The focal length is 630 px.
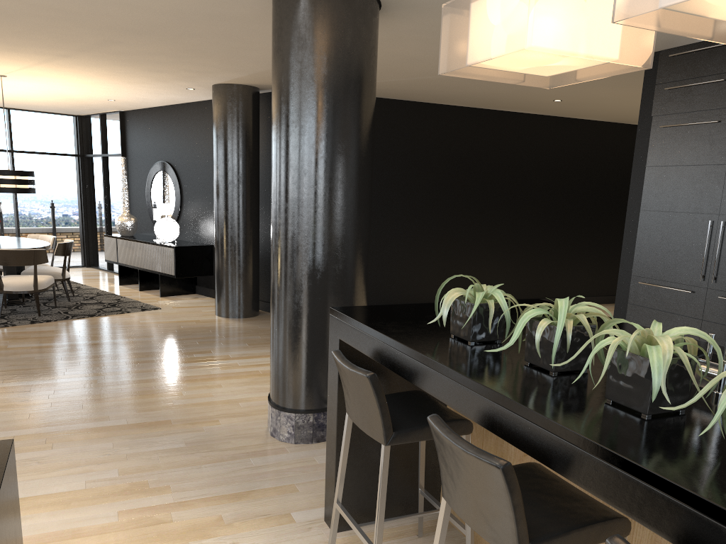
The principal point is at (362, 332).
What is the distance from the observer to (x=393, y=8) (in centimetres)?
399

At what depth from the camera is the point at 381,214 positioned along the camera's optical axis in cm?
807

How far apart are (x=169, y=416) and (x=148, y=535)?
62.2 inches

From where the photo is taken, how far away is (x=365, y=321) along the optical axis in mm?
2545

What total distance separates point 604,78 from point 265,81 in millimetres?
3520

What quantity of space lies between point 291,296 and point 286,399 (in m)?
0.66

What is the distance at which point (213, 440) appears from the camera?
3989mm

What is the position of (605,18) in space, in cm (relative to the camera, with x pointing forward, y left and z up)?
(206, -80, 103)

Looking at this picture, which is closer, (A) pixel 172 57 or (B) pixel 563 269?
(A) pixel 172 57

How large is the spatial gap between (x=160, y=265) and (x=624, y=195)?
7028mm

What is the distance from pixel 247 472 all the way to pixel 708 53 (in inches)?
167

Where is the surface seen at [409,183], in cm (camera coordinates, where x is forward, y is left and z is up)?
(814, -60, 193)

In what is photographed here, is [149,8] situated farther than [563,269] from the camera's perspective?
No

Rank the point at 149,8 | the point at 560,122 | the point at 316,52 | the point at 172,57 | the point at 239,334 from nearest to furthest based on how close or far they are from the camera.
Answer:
the point at 316,52 < the point at 149,8 < the point at 172,57 < the point at 239,334 < the point at 560,122

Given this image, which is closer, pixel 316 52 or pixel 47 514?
pixel 47 514

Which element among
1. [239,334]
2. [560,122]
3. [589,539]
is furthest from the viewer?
[560,122]

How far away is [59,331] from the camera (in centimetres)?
670

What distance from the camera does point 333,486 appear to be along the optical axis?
2924 mm

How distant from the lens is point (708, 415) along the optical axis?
157 centimetres

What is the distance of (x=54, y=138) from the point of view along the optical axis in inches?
436

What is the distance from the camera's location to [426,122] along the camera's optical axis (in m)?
8.05

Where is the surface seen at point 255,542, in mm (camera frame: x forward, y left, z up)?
(2866, 492, -964)

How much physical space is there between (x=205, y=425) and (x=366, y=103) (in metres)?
2.35
